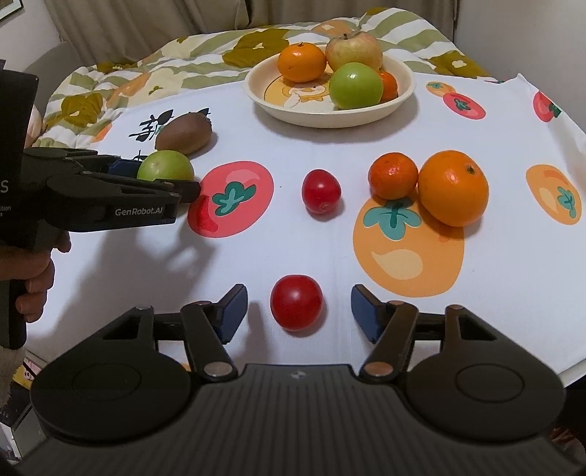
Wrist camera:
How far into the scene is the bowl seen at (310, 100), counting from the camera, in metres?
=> approx. 0.291m
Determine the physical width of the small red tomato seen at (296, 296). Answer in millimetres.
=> approx. 30mm
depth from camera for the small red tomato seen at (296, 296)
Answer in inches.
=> approx. 5.8in
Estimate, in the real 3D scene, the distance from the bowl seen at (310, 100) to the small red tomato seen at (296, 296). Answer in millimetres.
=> approx. 234mm
